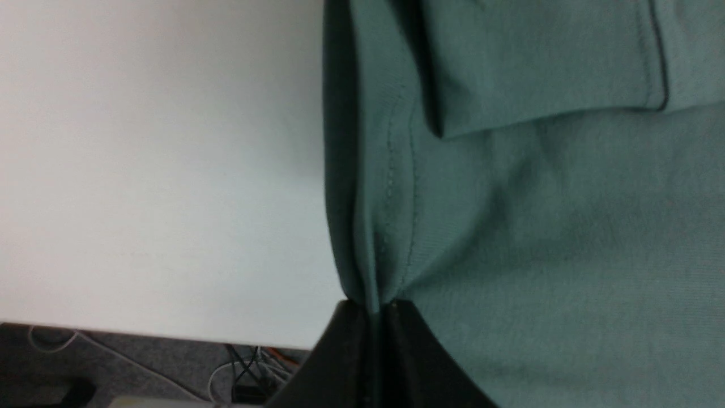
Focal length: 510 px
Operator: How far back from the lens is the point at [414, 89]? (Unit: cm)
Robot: 15.1 centimeters
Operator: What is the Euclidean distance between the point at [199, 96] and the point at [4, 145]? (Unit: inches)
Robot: 2.7 inches
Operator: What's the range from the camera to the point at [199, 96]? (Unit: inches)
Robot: 6.2 inches
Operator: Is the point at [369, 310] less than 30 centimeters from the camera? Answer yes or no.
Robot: Yes
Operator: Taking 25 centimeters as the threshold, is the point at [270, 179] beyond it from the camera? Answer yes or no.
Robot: No
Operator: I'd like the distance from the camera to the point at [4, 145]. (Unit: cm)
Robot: 16.6 centimeters
